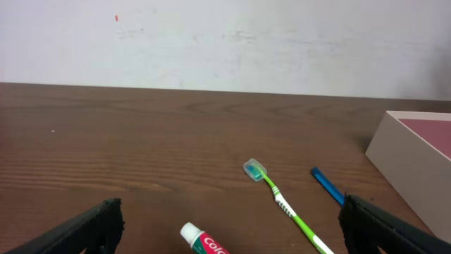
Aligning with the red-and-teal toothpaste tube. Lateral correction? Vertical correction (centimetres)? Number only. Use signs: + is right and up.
(-3.9, -13.7)
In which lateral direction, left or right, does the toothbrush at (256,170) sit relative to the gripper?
right
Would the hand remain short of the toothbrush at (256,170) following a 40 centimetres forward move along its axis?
No
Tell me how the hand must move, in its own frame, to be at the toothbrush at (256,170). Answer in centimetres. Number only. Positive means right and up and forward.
(4.4, -13.9, 21.3)
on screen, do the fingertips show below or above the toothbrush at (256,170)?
Below
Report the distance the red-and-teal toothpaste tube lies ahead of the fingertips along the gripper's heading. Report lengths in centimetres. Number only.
10.0
